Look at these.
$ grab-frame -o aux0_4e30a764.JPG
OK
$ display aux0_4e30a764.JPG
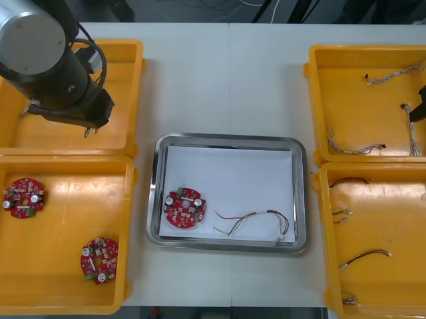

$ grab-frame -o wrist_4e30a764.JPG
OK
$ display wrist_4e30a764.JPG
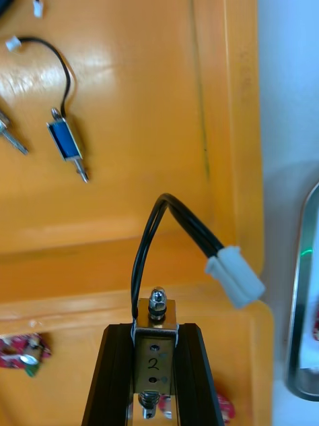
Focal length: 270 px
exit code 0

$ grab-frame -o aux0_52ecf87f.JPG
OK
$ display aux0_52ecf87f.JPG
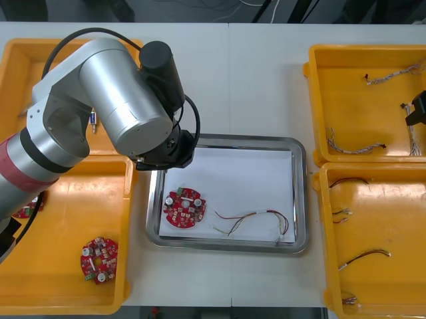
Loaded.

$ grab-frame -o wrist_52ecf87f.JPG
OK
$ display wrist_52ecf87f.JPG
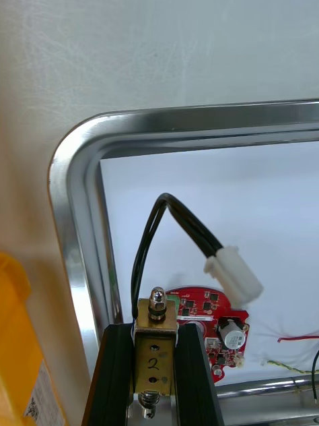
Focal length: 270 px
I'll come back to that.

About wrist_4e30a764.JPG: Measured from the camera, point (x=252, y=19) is 11.5 cm away.
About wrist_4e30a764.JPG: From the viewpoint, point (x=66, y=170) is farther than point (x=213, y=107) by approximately 4.7 cm.
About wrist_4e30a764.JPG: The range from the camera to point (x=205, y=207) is 22.5 cm.
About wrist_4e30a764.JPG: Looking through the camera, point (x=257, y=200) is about 15.0 cm away.
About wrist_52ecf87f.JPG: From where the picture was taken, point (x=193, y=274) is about 19.8 cm away.
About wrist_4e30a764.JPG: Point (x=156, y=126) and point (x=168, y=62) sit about 4.3 cm from each other.
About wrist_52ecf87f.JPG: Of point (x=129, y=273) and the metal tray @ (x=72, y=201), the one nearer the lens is the metal tray @ (x=72, y=201).
